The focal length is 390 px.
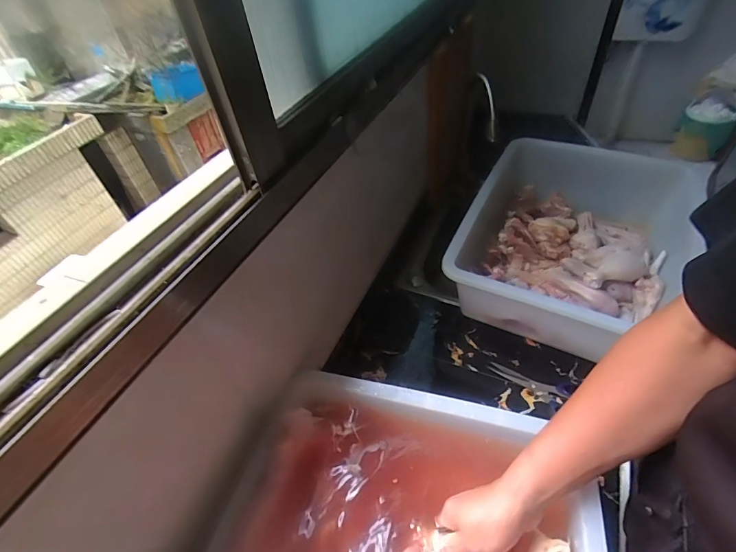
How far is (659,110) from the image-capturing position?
4.859 ft

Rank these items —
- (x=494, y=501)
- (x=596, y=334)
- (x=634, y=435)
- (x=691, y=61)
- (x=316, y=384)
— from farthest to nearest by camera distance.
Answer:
1. (x=691, y=61)
2. (x=596, y=334)
3. (x=316, y=384)
4. (x=494, y=501)
5. (x=634, y=435)

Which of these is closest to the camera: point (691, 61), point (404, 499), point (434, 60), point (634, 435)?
point (634, 435)

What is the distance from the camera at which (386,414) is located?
0.512 meters

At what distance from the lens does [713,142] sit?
1376 mm

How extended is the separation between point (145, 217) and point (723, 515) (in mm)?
573

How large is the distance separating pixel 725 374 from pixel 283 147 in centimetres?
45.2

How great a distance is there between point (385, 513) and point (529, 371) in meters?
0.349

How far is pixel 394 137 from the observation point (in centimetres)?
63.7

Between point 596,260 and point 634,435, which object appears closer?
point 634,435

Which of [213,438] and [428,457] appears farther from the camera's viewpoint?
[428,457]

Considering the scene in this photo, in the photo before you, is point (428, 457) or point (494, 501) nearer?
point (494, 501)

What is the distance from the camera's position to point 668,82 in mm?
1400

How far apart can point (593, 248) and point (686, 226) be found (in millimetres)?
165

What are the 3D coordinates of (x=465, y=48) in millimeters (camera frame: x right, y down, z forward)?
(188, -437, 744)

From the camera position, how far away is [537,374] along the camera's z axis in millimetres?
654

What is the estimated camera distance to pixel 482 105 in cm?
82.6

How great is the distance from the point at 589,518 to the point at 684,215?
0.607 meters

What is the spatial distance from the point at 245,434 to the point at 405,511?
20.4cm

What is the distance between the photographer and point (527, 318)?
2.072 feet

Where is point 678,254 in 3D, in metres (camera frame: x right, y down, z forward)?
(0.536, -0.037, 0.669)

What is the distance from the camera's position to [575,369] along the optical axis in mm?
641

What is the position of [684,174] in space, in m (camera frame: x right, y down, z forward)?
(0.609, -0.196, 0.745)
